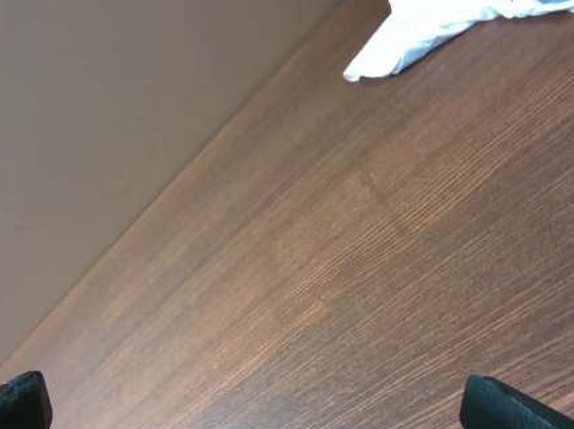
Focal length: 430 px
<question>How far does the hand need to go straight ahead to be even with the white garment at (423,21), in centimetres? Answer in JSON.</question>
<answer>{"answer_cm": 34.6}</answer>
<question>Please say if the white garment at (423,21) is on the left or right of the tool. Answer in JSON.</question>
<answer>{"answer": "right"}</answer>
